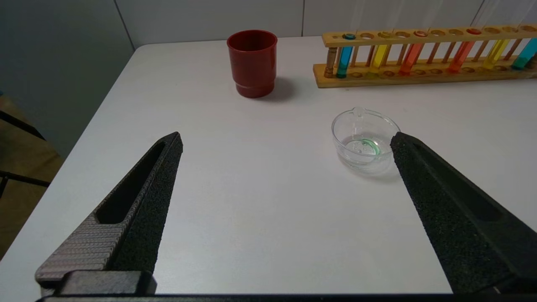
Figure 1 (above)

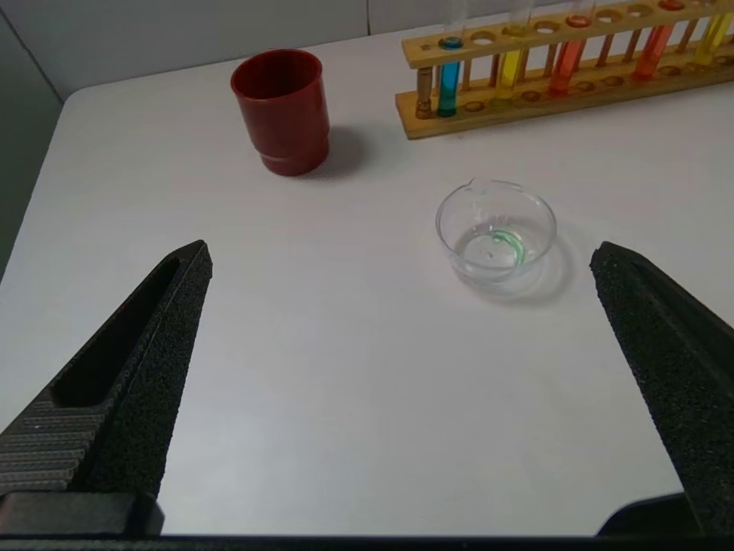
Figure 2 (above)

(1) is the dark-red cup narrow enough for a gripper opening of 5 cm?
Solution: No.
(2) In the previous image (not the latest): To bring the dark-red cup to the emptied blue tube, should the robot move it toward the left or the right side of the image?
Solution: Right.
